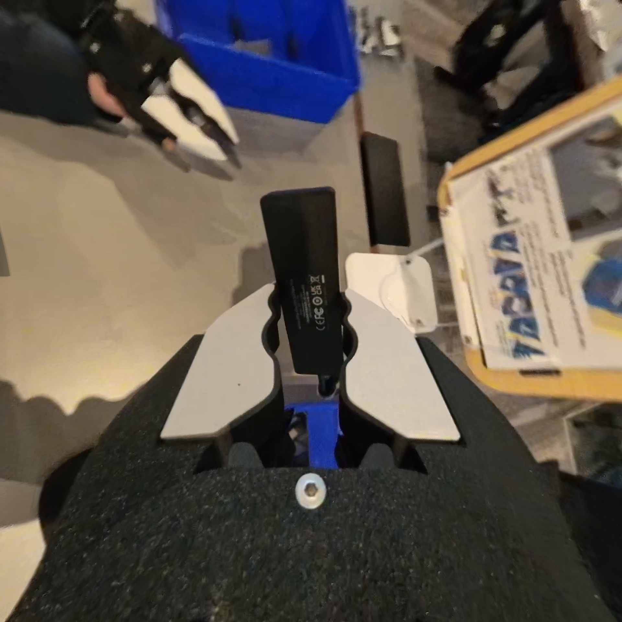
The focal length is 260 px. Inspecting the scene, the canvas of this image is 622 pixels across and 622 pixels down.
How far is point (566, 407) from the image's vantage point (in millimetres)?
2043

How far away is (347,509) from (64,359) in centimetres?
40.2

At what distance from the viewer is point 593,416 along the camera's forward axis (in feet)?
7.109

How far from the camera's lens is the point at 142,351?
34.6 centimetres

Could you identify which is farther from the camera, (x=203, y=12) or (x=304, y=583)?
(x=203, y=12)

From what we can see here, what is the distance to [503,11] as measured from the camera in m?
1.718

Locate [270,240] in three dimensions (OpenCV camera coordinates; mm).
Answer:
(-18, -32, 118)

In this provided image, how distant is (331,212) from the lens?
0.358 ft

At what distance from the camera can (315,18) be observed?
1.634 feet

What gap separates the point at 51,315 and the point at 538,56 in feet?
9.867

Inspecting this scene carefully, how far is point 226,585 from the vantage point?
3.8cm

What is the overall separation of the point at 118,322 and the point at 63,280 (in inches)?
3.07

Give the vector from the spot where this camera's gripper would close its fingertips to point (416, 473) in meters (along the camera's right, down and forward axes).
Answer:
(0.021, 0.042, -0.092)

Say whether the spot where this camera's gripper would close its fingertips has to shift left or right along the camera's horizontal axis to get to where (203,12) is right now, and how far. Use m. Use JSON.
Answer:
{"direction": "left", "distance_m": 0.180}

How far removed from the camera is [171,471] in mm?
55

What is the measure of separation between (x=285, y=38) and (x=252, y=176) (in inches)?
11.95

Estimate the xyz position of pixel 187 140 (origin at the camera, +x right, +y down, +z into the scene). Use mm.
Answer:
(-142, -197, 301)

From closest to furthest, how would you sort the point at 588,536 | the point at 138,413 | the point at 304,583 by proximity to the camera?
1. the point at 304,583
2. the point at 138,413
3. the point at 588,536

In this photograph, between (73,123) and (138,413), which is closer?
(138,413)

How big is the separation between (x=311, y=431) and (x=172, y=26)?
0.670 meters

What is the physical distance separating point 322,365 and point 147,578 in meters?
0.115

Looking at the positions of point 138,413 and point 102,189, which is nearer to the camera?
point 138,413

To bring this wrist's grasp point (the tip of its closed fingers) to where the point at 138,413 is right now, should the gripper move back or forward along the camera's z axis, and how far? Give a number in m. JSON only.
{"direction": "back", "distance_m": 0.077}

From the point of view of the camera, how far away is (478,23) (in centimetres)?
185.6

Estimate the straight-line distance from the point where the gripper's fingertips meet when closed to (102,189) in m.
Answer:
0.381

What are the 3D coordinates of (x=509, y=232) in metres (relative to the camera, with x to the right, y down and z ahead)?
(0.261, -0.103, 0.343)

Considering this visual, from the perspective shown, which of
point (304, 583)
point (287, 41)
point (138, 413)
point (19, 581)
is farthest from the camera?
point (287, 41)
